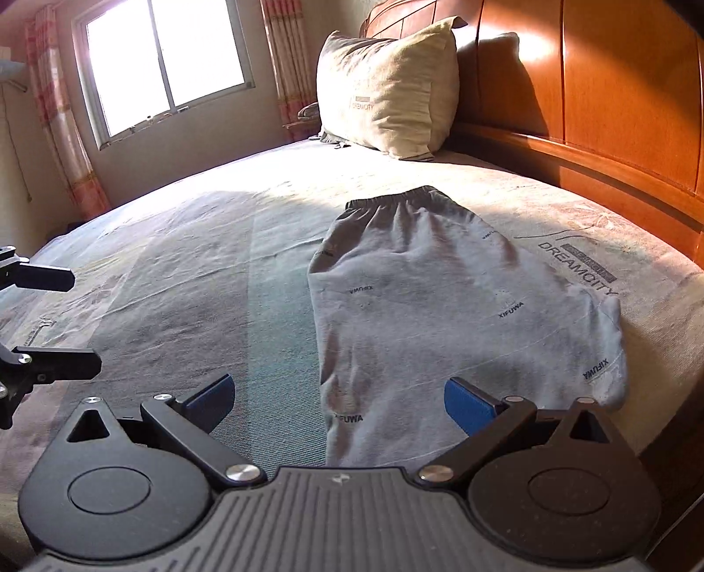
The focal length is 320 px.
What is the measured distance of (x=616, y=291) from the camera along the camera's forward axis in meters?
0.20

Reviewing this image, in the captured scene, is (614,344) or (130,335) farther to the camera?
(130,335)

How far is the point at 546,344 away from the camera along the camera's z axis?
0.17 m

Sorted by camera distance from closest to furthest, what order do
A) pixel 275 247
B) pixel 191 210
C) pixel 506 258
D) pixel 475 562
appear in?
pixel 475 562 < pixel 506 258 < pixel 275 247 < pixel 191 210

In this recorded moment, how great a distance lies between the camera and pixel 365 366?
0.665 ft

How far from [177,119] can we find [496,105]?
95.98 inches

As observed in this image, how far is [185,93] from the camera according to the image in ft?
6.67

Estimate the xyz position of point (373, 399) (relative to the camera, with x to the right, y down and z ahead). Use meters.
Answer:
(0.019, 0.056, 0.182)

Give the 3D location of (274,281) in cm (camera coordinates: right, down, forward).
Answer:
(-7.2, -2.3, 35.5)

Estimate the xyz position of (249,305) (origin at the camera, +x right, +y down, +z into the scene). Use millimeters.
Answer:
(-93, 3, 324)

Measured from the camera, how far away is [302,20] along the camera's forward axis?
1.77m

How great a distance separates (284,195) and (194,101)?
2.23m

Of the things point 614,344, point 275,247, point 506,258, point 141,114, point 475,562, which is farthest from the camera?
point 141,114

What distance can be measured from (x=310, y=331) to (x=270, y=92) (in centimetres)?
252.1

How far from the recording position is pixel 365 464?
0.15 meters

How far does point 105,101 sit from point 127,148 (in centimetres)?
55.9

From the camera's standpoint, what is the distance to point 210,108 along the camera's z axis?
207.9 cm

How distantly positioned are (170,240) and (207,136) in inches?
83.16

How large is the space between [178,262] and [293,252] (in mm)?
205

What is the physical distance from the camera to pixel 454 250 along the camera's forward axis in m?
0.28

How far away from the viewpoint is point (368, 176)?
0.62 m

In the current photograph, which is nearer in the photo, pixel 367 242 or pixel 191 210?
pixel 367 242

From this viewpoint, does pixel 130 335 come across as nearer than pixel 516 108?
Yes
